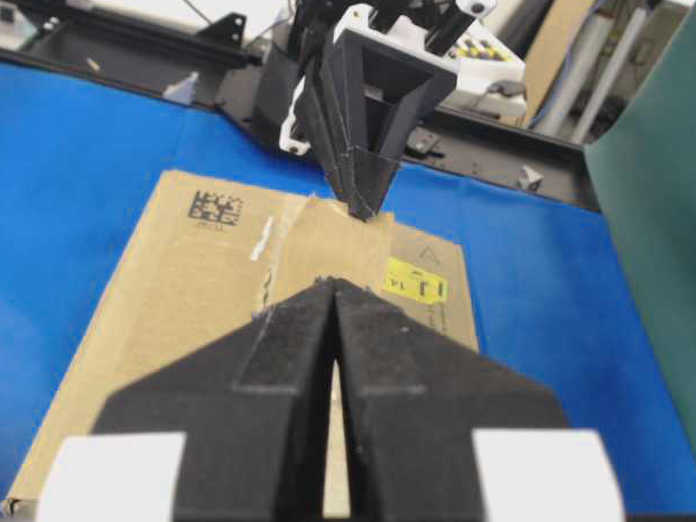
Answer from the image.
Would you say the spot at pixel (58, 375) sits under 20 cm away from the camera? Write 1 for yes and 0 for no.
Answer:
0
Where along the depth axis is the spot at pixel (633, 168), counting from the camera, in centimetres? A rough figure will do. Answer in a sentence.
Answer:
The range from the camera to the spot at pixel (633, 168) is 83 cm.
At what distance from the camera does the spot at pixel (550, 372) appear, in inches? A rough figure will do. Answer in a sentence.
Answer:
The camera is separated from the spot at pixel (550, 372) by 23 in.
